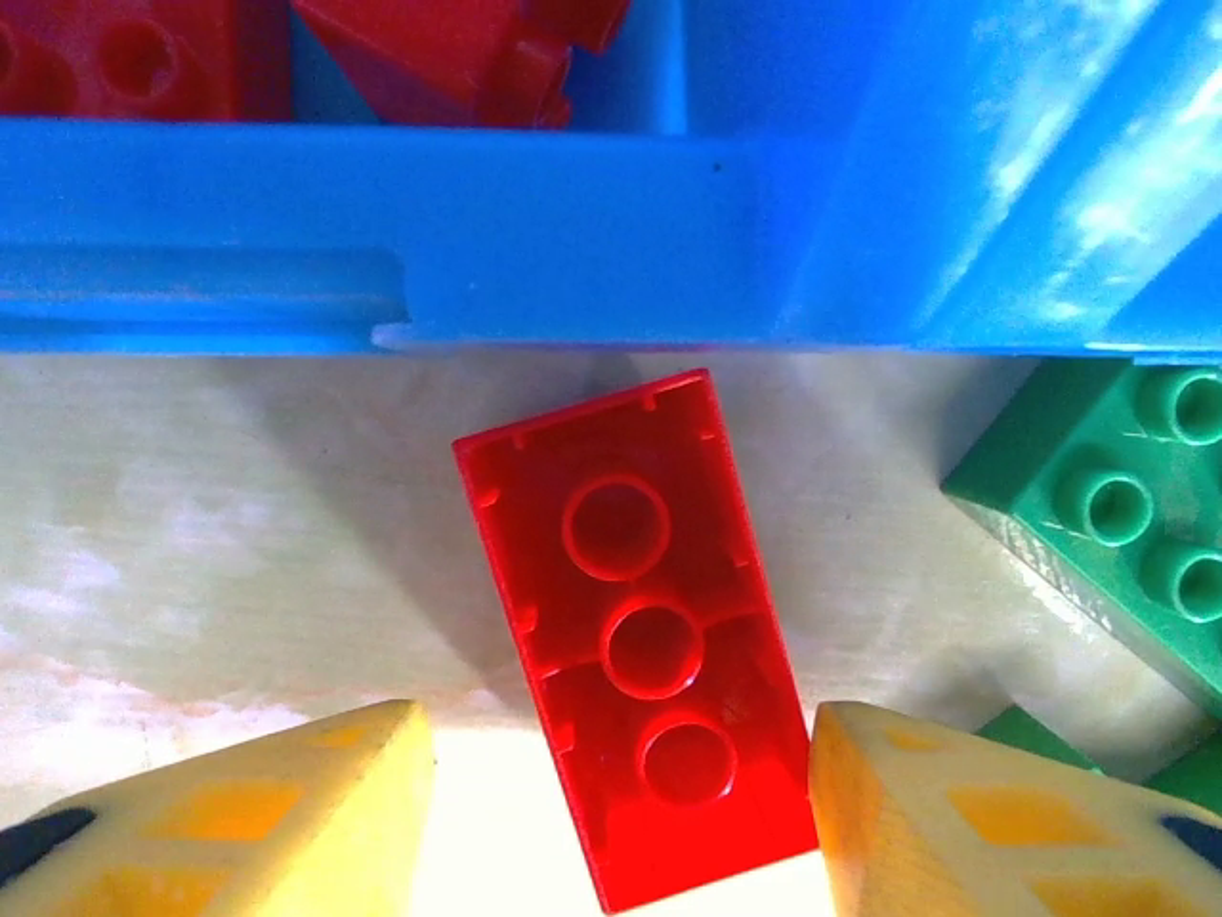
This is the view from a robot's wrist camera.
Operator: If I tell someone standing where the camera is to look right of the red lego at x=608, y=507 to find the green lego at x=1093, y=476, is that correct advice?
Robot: yes
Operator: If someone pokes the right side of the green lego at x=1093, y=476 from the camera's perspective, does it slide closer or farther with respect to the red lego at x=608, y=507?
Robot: closer
